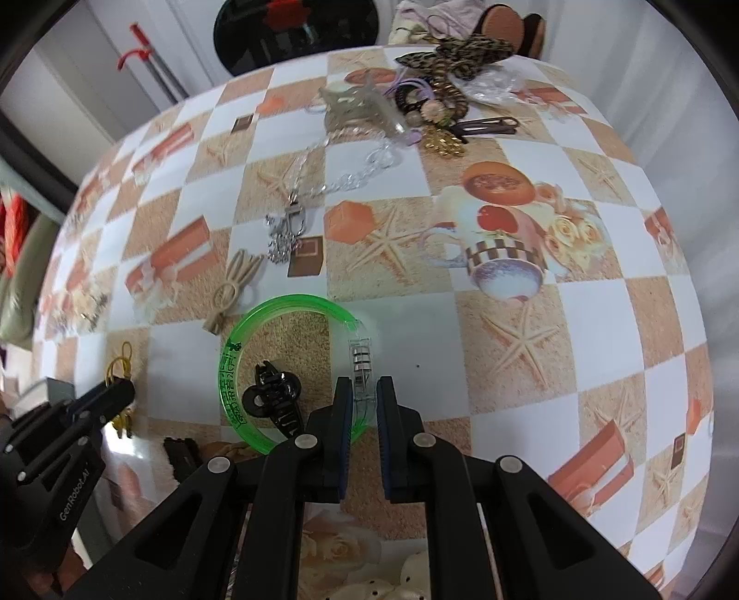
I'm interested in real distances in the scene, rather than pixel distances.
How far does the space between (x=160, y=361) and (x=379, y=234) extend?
16.3cm

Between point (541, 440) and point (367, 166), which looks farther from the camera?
point (367, 166)

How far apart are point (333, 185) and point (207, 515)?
183mm

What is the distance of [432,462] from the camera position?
66 millimetres

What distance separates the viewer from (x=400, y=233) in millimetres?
156

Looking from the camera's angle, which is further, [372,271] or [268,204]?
[268,204]

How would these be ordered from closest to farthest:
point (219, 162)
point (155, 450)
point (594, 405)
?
point (594, 405)
point (155, 450)
point (219, 162)

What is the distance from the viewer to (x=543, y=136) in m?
0.171

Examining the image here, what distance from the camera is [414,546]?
0.108 metres

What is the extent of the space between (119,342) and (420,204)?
0.799ft

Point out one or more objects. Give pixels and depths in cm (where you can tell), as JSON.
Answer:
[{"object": "silver chain charm", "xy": [289, 228]}, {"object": "beige knotted cord tie", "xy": [232, 285]}, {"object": "translucent green bangle", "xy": [239, 341]}, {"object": "glossy checked tablecloth", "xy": [508, 153], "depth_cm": 16.7}]

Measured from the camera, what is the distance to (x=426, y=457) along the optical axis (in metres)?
0.068

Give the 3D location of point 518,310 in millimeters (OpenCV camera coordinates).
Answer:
(84, -3, 136)

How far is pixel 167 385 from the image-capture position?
0.484 feet

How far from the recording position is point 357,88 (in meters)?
0.167

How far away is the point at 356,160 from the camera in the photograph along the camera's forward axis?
0.177 metres

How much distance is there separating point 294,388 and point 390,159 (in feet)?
0.517

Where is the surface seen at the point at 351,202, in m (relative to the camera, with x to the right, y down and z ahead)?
(-0.007, -0.070, 0.166)
